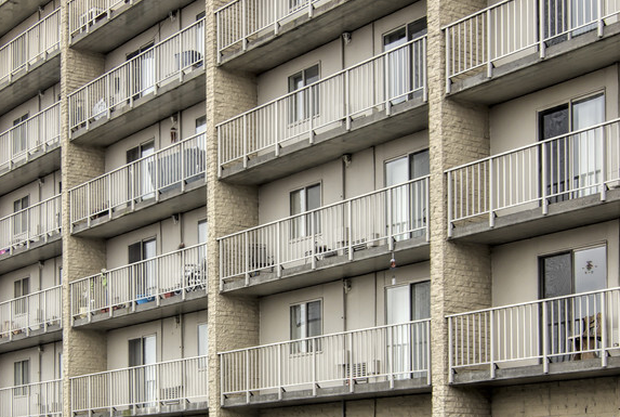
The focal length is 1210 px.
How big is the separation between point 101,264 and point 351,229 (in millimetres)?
11720

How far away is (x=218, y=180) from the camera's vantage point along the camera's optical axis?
29.3 meters

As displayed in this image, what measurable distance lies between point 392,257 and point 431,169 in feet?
6.95

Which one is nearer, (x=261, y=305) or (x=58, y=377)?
(x=261, y=305)

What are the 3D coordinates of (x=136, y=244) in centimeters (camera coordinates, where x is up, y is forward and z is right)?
(-103, 3471, -499)

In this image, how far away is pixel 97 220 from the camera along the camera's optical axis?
111ft

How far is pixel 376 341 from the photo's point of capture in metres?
25.3

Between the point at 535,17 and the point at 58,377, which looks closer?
the point at 535,17

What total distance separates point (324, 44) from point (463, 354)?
30.1 ft

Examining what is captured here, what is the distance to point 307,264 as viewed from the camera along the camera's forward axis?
26806 millimetres

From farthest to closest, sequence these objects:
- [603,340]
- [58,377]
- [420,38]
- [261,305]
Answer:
[58,377] → [261,305] → [420,38] → [603,340]

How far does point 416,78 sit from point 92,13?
13719mm

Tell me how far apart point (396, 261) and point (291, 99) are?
213 inches

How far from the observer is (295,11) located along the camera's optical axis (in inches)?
1135

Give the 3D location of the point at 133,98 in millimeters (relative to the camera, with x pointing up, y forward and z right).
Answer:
(3023, 33192, -4838)

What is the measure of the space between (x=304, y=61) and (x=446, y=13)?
19.6 feet

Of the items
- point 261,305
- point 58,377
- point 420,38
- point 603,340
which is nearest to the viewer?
point 603,340

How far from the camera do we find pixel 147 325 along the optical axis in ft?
112

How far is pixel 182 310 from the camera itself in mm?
31831

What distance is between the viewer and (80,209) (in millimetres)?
34884

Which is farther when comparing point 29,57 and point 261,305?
point 29,57

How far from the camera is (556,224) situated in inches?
879

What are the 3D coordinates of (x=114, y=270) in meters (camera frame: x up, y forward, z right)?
(-1.70, 33.24, -5.42)
